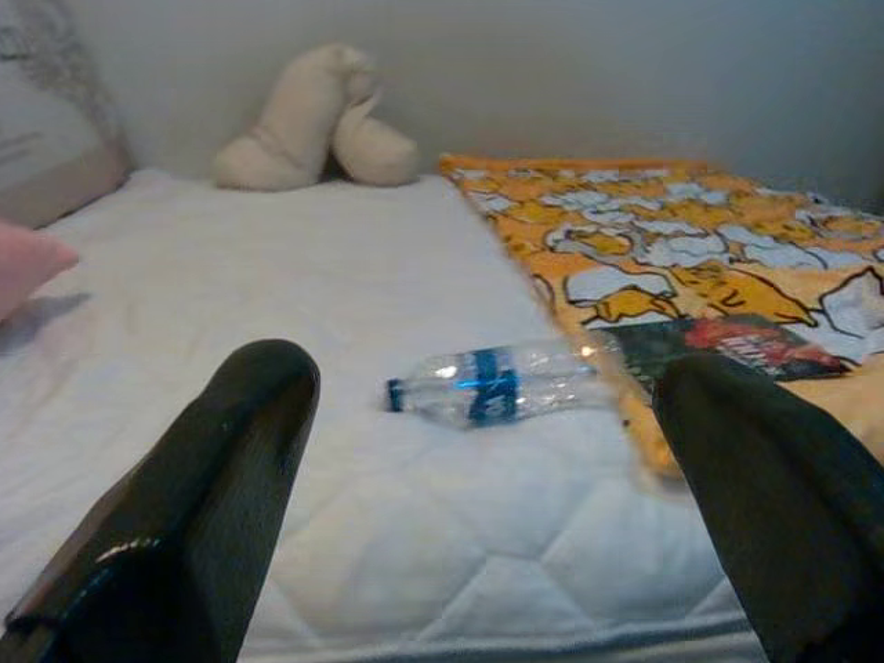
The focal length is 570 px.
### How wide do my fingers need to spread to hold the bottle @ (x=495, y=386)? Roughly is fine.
6 centimeters

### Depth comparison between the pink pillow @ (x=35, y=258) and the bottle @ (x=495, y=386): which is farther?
The pink pillow

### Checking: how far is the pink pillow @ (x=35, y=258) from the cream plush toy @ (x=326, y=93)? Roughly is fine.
75 centimeters

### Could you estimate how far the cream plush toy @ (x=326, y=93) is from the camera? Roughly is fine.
117 centimeters

